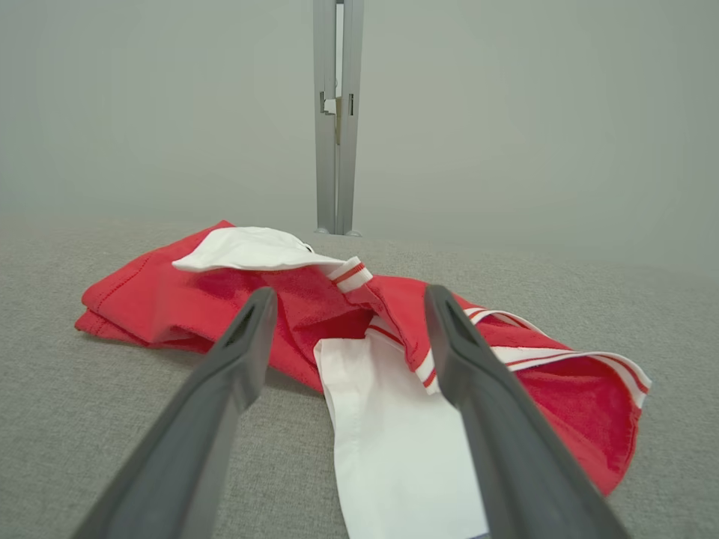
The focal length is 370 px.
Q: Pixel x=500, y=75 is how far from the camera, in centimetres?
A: 59.4 cm.
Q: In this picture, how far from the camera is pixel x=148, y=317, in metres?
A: 0.248 m.
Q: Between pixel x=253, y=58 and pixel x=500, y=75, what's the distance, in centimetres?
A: 41.2 cm.
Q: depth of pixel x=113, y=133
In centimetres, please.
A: 71.9 cm.
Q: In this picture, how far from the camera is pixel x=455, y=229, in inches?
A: 28.8 in.
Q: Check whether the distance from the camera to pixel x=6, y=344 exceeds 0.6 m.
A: Nope.
